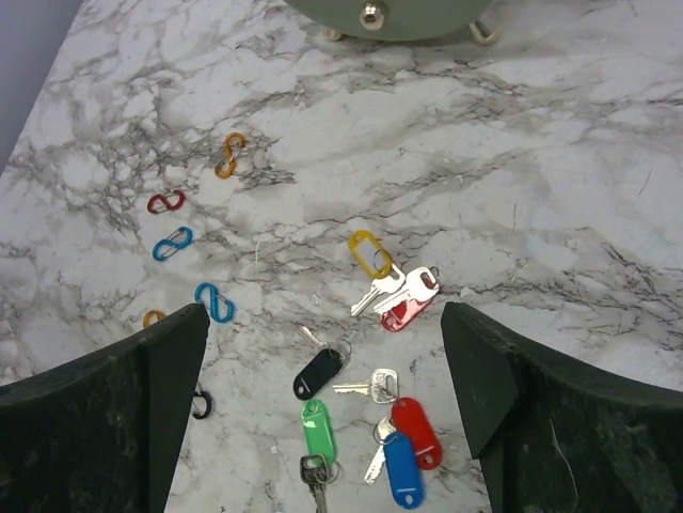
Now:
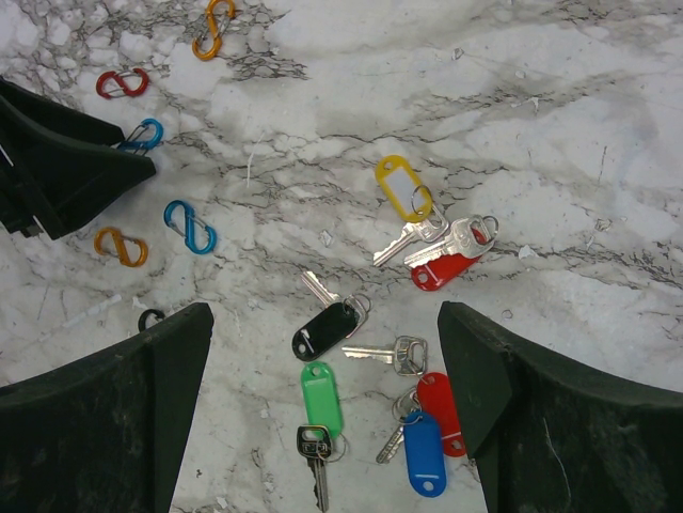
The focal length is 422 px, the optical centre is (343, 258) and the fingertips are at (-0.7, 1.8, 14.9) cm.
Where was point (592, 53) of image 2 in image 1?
[496, 139]
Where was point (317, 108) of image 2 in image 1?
[304, 202]
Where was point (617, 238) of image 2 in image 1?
[533, 272]
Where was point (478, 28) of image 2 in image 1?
[414, 132]
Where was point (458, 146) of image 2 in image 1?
[407, 218]
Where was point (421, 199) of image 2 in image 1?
[381, 260]
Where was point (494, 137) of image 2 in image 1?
[433, 207]
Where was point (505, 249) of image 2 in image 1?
[450, 291]
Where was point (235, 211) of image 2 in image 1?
[247, 286]
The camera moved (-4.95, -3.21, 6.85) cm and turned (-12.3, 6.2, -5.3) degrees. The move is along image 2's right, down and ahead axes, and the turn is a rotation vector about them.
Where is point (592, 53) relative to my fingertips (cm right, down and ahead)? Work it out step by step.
Same point in image 1: (496, 139)
Lens distortion: small
With the camera's turn undone = (496, 139) rotated by (12.3, -6.2, 5.3) degrees = (471, 54)
Disparity in x = 471 - 592 = -121 px
Pixels from centre = 471 - 343 = 128 px
Depth = (focal length * move right - pixels from centre * move ahead) / disparity = (422 * (-4.95) - 128 * 6.85) / (-121) = (-2088.9 - 876.8) / (-121) = -2965.7 / (-121) = 24.5 cm
Right of the camera ~ 14.7 cm
Down from the camera ~ -12.1 cm
Offset = (right, down, depth) - fingertips = (14.7, -12.1, 24.5) - (-0.7, 1.8, 14.9) = (15.4, -13.9, 9.6) cm
Would closing now pinch that exact spot? no
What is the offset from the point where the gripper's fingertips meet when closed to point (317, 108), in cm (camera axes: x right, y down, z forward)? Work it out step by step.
Same point in image 1: (304, 202)
Lens distortion: small
With the camera's turn undone = (304, 202) rotated by (12.3, -6.2, 5.3) degrees = (264, 98)
Disparity in x = 264 - 317 = -53 px
Pixels from centre = 264 - 343 = -79 px
Depth = (focal length * move right - pixels from centre * move ahead) / disparity = (422 * (-4.95) - (-79) * 6.85) / (-53) = (-2088.9 - (-541.15)) / (-53) = -1547.75 / (-53) = 29.2 cm
Right of the camera = (x - centre x) * depth / focal length = (317 - 343) * 29.2 / 422 = -1.8 cm
Down from the camera = (y - centre y) * depth / focal length = (108 - 258) * 29.2 / 422 = -10.4 cm
Offset = (right, down, depth) - fingertips = (-1.8, -10.4, 29.2) - (-0.7, 1.8, 14.9) = (-1.1, -12.2, 14.3) cm
Would closing now pinch that exact spot? no
